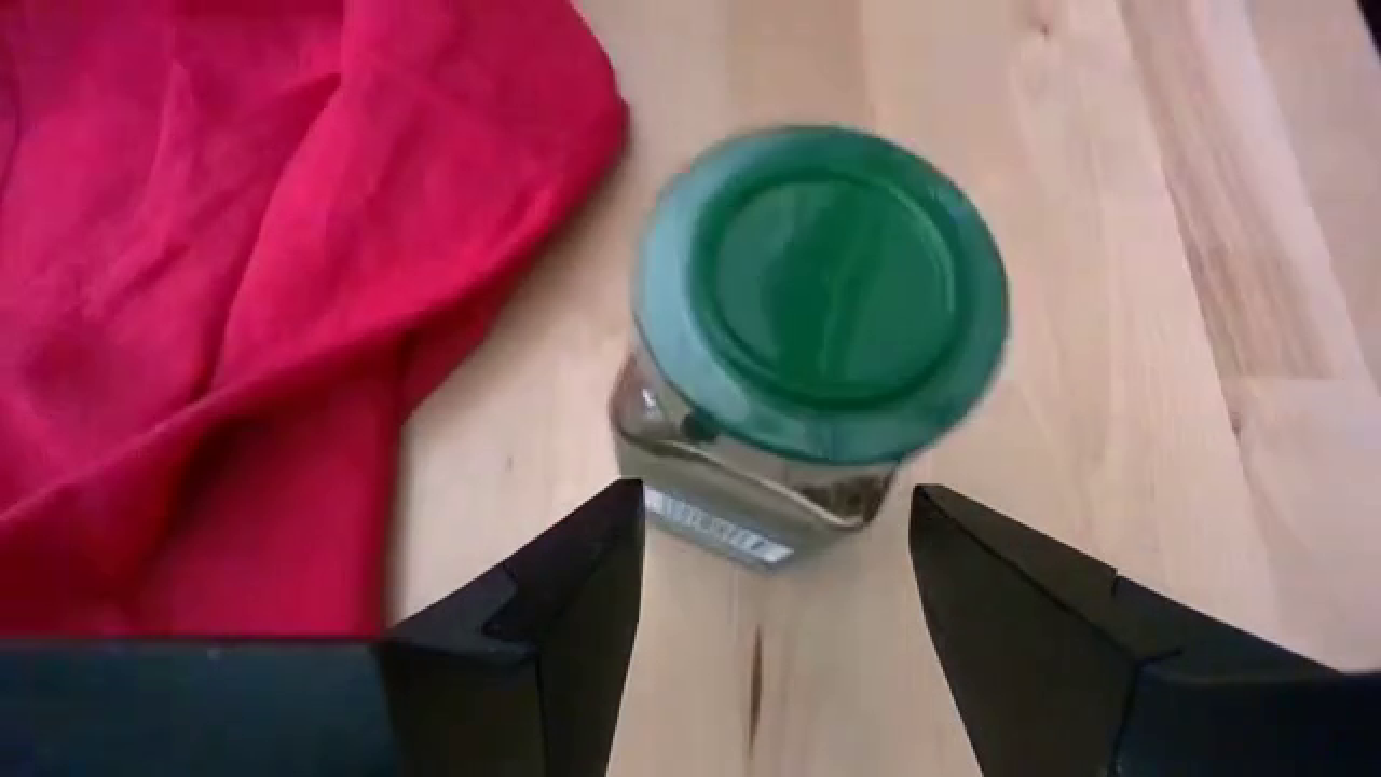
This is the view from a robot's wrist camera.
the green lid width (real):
1.7 inches
